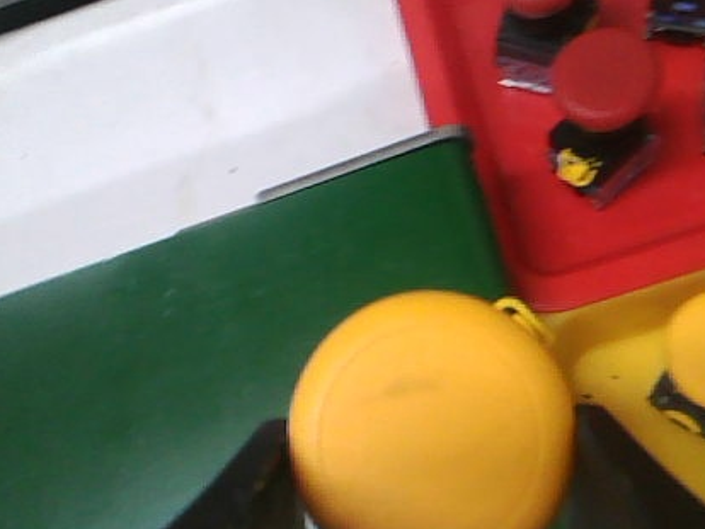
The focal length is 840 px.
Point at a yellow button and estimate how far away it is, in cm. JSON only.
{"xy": [431, 415], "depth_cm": 10.4}
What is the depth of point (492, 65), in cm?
38.4
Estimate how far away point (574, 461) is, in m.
0.10
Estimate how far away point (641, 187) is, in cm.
35.3
